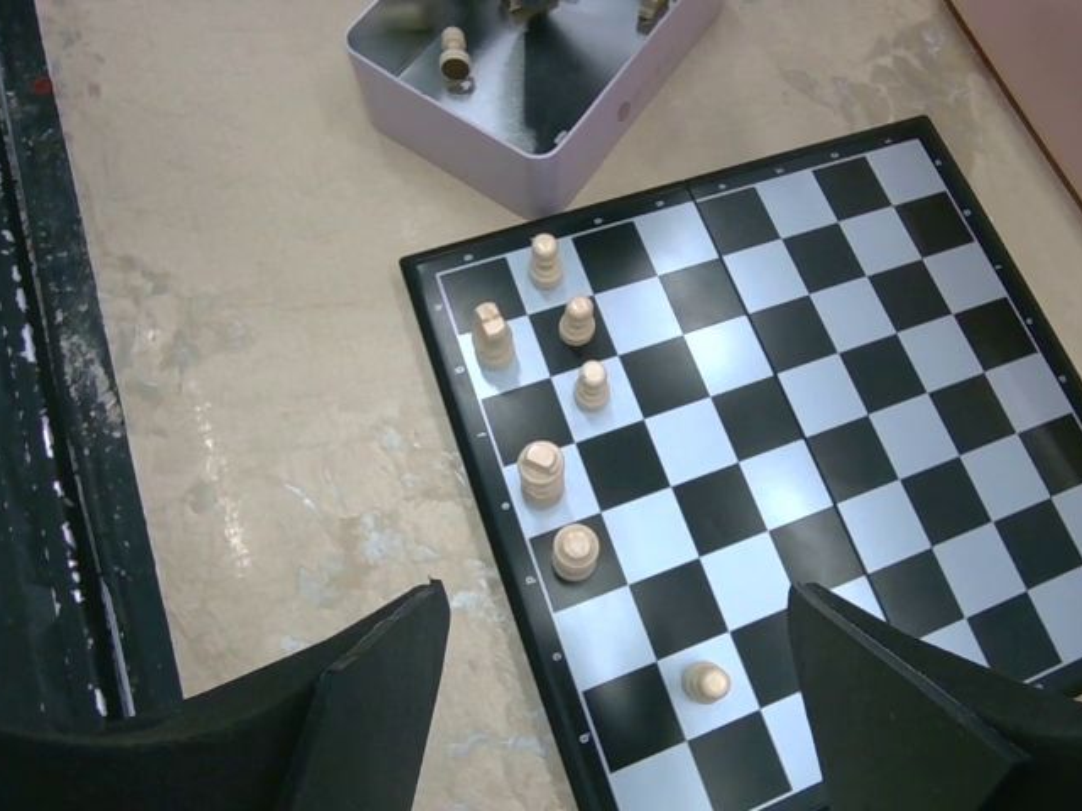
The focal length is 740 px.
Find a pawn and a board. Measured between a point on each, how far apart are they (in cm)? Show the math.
Pawn: pixel (545, 269), depth: about 32.9 cm
Board: pixel (847, 440), depth: about 32.6 cm
Offset in the image plane: about 15.5 cm
Depth offset = 32.9 - 32.6 = 0.3 cm
Distance = sqrt(offset in the image plane^2 + depth offset^2) = sqrt(15.5^2 + 0.3^2) = 15.5 cm
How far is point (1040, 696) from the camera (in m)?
0.082
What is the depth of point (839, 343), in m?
0.340
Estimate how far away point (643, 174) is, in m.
0.379
